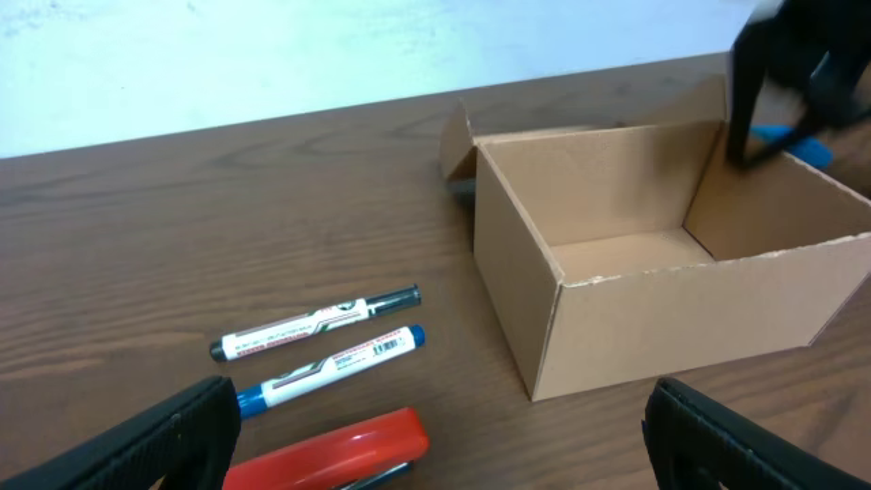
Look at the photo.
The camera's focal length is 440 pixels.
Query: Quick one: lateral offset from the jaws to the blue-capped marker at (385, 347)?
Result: Left: 0.032m
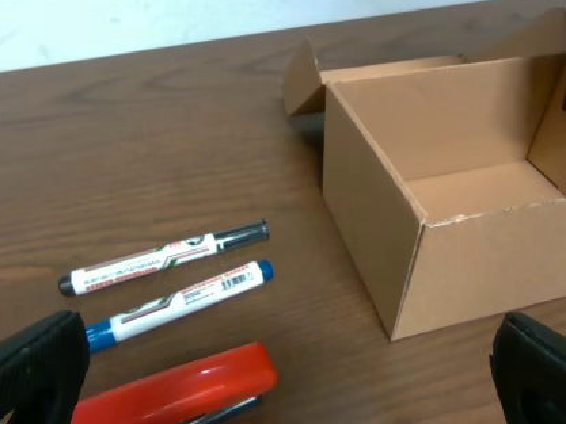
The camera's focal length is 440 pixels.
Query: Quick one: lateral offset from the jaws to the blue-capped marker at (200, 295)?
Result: Left: 0.052m
